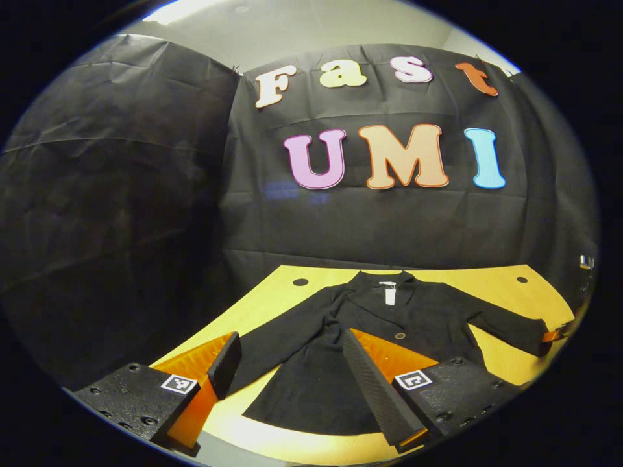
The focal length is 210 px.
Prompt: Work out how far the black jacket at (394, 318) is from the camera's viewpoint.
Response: 376 millimeters

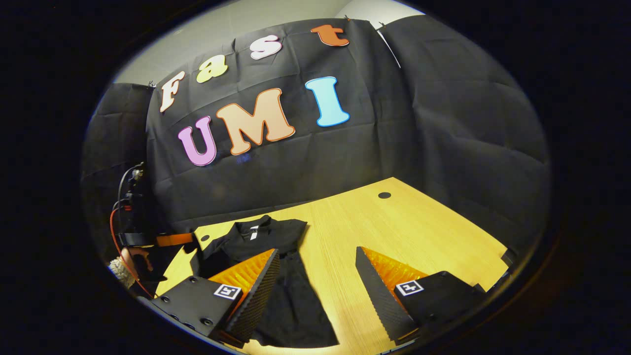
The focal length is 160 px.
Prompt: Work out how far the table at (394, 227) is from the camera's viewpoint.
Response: 447 millimeters

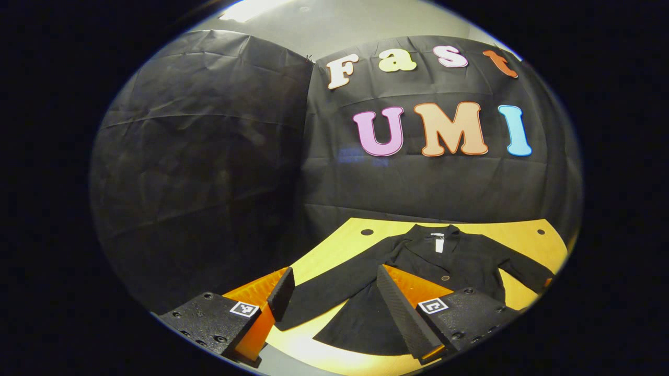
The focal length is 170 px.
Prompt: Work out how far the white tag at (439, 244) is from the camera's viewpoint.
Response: 404 millimeters

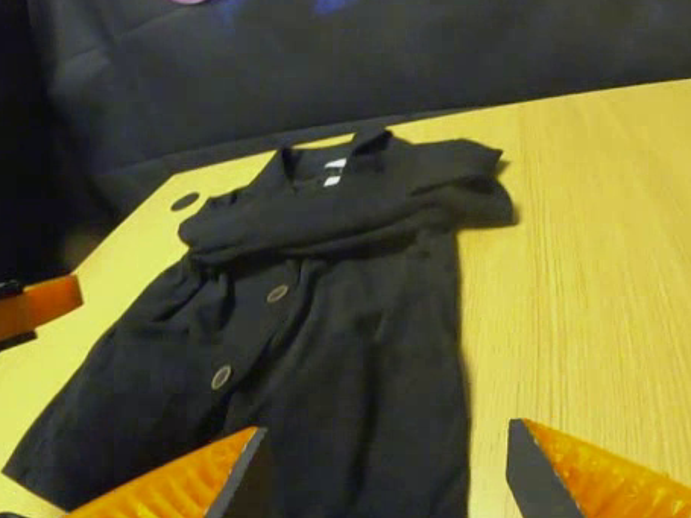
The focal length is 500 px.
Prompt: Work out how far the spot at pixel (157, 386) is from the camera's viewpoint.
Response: 361 millimeters

